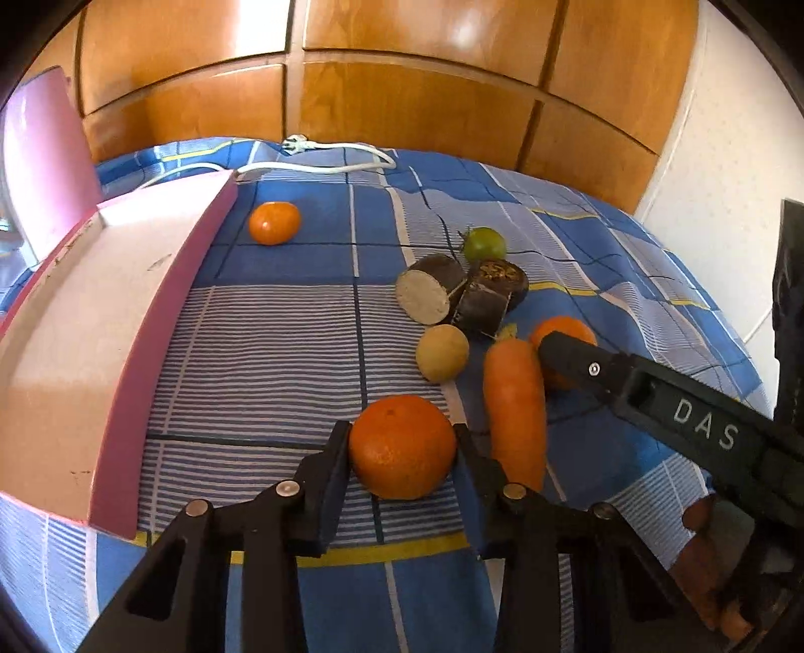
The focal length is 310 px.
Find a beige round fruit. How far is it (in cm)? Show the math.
Location: (442, 352)
Opposite edges: (432, 383), (451, 325)
Span in pixels = √((451 − 432)² + (383 − 325)²) = 61 px
True span ≈ 2.8 cm
Distance = focal length × true span ÷ span in pixels = 310 × 2.8 ÷ 61 = 14.2 cm
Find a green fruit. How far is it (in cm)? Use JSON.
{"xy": [484, 242], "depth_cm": 20.6}
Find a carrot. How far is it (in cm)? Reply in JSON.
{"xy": [515, 407], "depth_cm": 12.0}
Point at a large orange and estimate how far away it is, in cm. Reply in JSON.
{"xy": [402, 446], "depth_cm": 9.4}
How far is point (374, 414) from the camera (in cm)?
10.3
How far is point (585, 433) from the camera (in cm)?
13.4
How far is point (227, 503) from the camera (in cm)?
9.3
